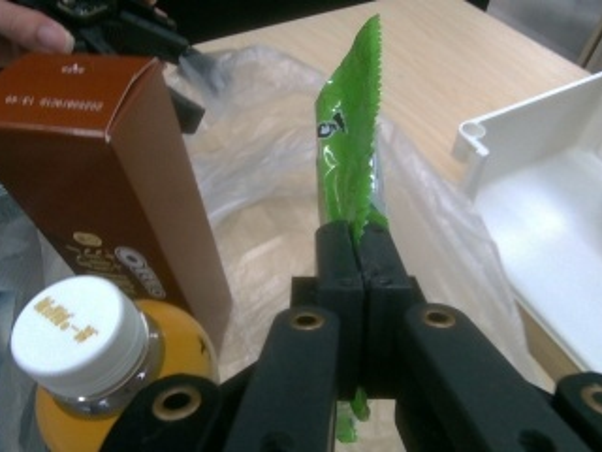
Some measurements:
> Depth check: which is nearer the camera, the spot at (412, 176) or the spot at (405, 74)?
spot at (412, 176)
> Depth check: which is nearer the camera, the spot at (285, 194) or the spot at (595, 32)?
spot at (285, 194)
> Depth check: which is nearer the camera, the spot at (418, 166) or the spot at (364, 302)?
spot at (364, 302)
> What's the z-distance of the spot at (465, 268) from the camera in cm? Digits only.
20.3
